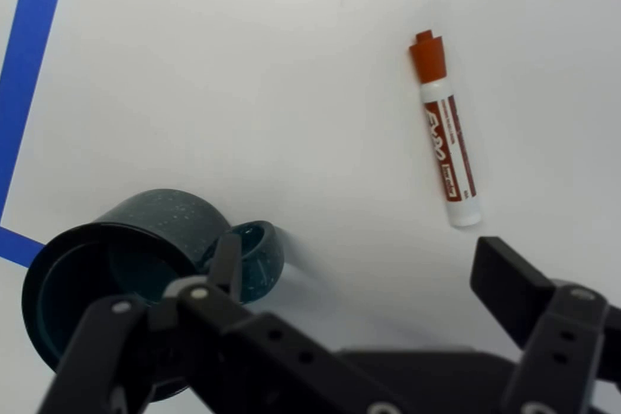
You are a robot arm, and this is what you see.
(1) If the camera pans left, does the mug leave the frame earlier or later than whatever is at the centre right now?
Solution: later
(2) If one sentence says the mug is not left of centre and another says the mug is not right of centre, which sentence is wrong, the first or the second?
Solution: the first
